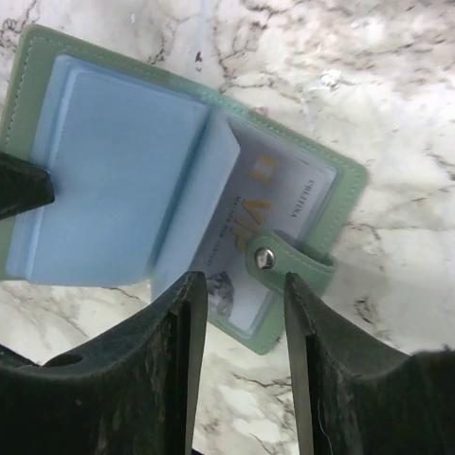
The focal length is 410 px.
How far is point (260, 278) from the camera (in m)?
0.192
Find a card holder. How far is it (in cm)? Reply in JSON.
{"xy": [192, 185], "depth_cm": 18.4}
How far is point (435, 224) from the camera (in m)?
0.167
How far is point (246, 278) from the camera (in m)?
0.196
